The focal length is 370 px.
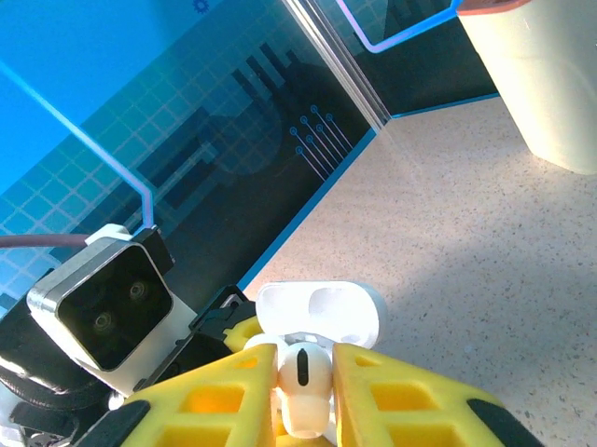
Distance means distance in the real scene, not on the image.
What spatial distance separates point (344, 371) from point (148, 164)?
0.68 m

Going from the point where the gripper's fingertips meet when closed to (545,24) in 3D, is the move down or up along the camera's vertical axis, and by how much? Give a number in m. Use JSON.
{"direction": "up", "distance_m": 0.200}

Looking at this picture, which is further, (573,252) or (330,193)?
(330,193)

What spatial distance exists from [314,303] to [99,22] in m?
0.71

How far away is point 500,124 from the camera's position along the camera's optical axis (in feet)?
1.79

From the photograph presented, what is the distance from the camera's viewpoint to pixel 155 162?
2.226 ft

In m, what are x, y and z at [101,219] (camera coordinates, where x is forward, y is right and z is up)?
(0.647, -0.354, 0.014)

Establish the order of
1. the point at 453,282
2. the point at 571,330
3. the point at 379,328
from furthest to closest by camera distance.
1. the point at 453,282
2. the point at 571,330
3. the point at 379,328

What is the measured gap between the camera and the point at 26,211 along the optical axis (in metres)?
0.59

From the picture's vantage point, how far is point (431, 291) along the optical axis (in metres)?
0.41

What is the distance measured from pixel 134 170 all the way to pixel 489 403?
702 millimetres

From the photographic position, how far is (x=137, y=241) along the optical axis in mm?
165

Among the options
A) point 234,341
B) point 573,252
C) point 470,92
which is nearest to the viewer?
point 234,341

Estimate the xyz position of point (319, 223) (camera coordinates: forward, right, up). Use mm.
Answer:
(704, 38, 8)

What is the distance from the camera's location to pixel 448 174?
21.41 inches

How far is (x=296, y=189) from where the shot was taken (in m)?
0.82

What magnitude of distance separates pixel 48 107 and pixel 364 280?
0.58m

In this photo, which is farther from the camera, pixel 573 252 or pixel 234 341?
pixel 573 252

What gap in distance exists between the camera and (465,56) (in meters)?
0.63

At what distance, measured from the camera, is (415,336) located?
0.38 metres

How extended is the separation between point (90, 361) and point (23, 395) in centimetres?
8.4

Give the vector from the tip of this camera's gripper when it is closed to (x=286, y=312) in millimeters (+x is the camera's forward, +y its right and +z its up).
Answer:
(43, -6, 3)

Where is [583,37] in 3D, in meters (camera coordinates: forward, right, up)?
(0.299, 0.234, 0.157)

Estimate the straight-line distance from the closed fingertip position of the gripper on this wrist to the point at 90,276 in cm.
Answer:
9.3

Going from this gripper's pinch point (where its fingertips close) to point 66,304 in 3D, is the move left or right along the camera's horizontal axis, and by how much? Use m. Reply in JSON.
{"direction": "left", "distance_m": 0.085}

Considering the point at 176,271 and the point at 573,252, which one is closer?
the point at 573,252

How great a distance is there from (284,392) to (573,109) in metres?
0.39
